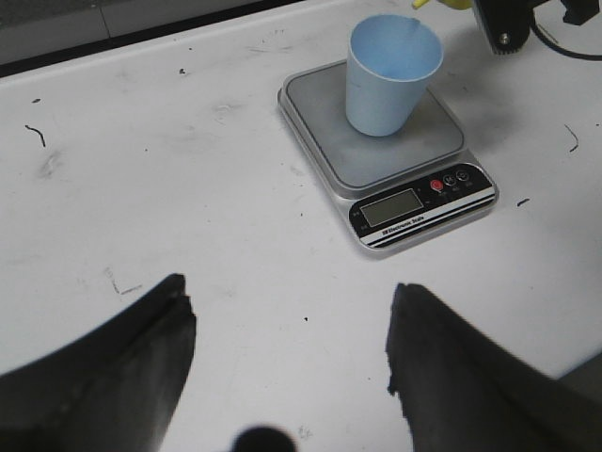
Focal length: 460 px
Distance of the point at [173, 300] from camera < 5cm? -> No
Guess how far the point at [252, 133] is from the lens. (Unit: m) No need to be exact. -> Somewhere near 0.47m.
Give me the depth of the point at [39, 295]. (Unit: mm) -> 367mm from the camera.
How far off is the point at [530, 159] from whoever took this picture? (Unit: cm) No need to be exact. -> The point at [530, 159] sits about 47cm away.
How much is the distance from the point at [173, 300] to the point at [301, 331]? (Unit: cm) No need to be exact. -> That's roughly 28cm.
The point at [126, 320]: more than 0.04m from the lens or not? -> Yes
